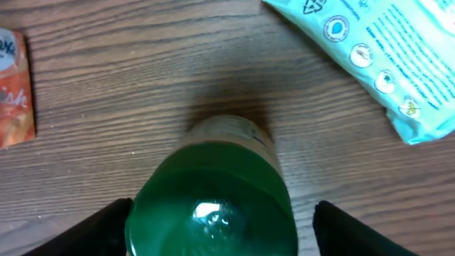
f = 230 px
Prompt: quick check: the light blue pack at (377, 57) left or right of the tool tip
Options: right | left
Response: right

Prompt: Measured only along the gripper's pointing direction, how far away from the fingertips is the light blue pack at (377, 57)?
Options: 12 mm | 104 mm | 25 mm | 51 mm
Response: 51 mm

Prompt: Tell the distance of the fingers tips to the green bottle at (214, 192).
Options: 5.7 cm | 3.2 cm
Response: 3.2 cm

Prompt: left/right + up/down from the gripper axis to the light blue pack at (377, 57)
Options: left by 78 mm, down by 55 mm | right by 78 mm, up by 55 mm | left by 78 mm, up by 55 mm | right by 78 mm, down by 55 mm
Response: right by 78 mm, up by 55 mm

